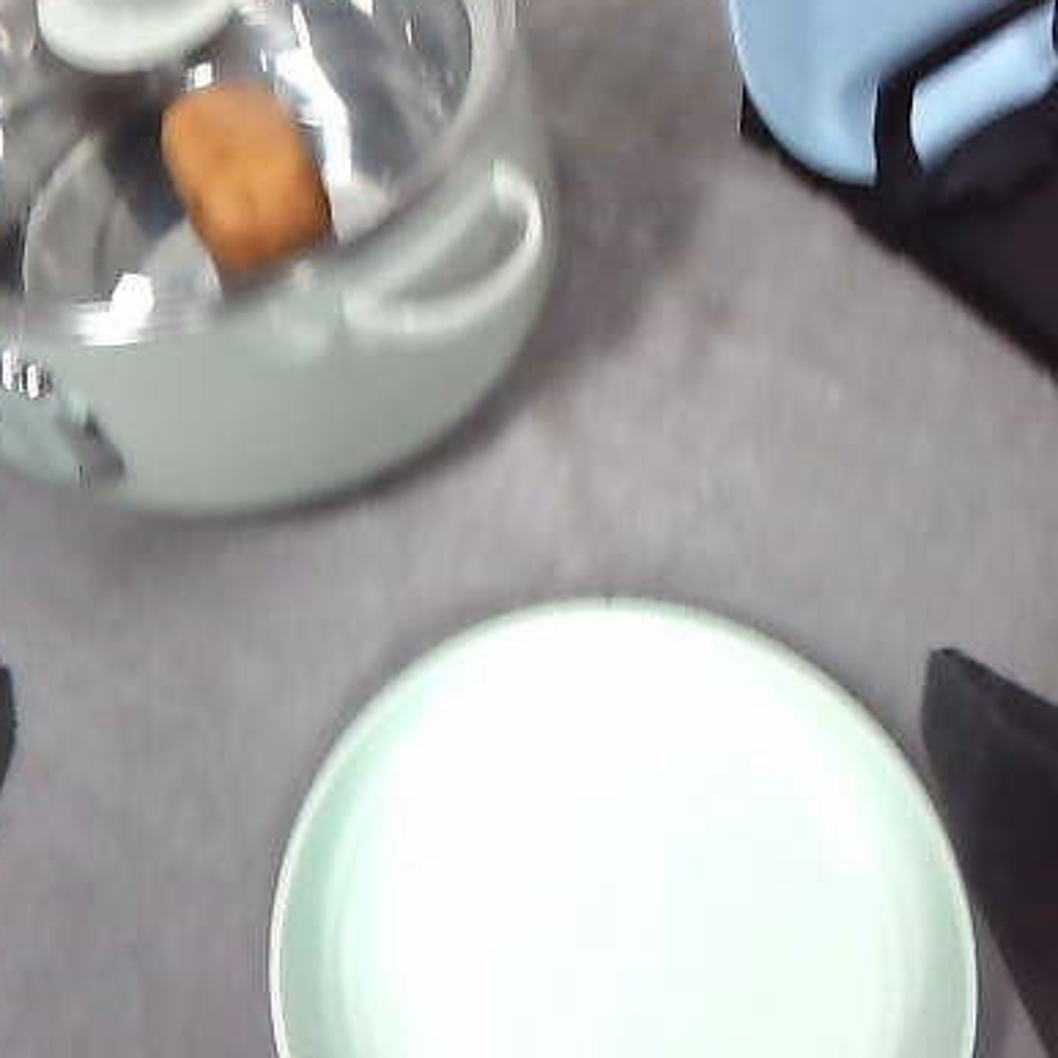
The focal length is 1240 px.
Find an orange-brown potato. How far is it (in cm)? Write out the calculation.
Pixel: (239, 160)
Edge pixels: (181, 200), (306, 144)
Size in pixels = √((306 - 181)² + (200 - 144)²) = 137 px
Real size ≈ 5.1 cm
Depth = focal length × real size / size in pixels = 1240 × 5.1 / 137 = 46.2 cm
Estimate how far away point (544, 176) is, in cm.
43.1
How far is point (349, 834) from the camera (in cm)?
39.5
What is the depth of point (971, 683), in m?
0.103
